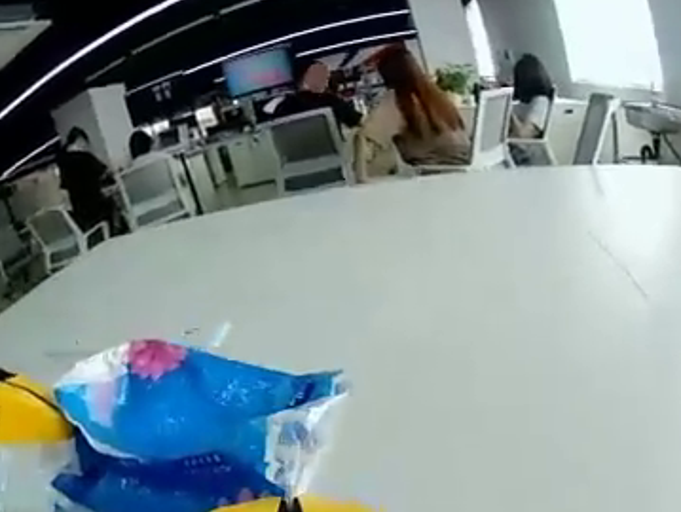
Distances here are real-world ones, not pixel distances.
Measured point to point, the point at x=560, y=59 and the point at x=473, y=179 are 405 cm apart.
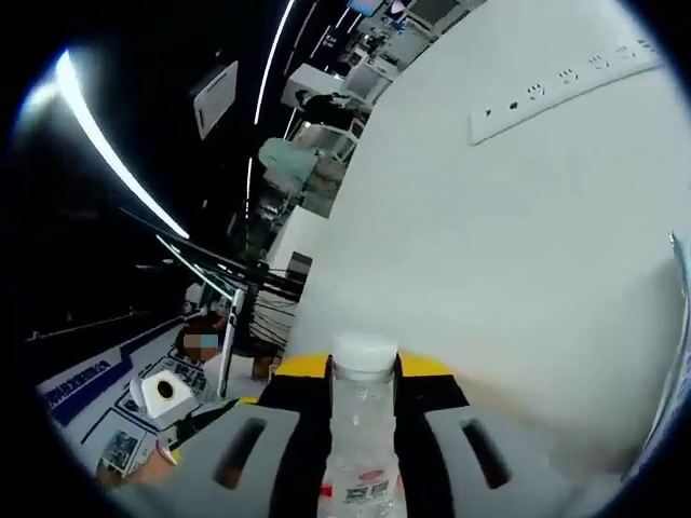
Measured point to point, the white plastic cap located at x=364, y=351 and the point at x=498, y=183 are 16 cm apart.
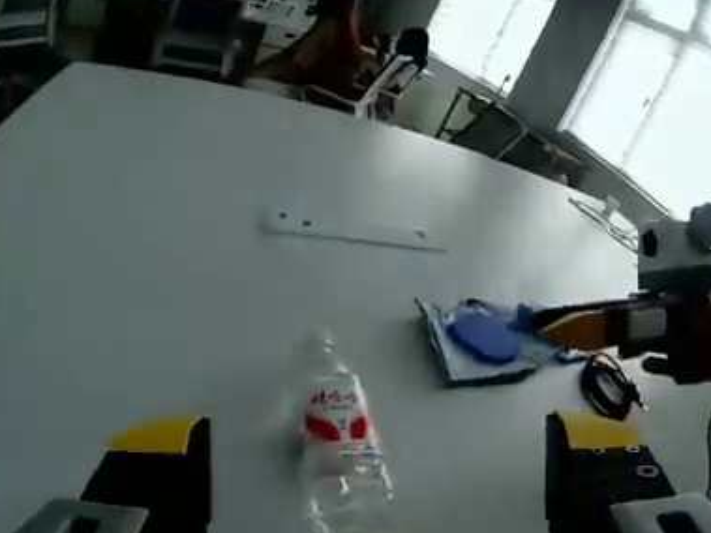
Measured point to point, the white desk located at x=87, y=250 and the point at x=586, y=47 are 324 cm apart.
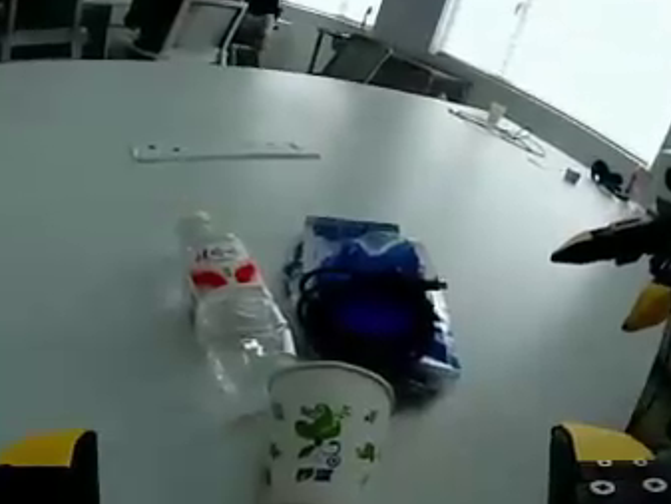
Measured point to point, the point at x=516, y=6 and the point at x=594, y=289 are 251 cm apart.
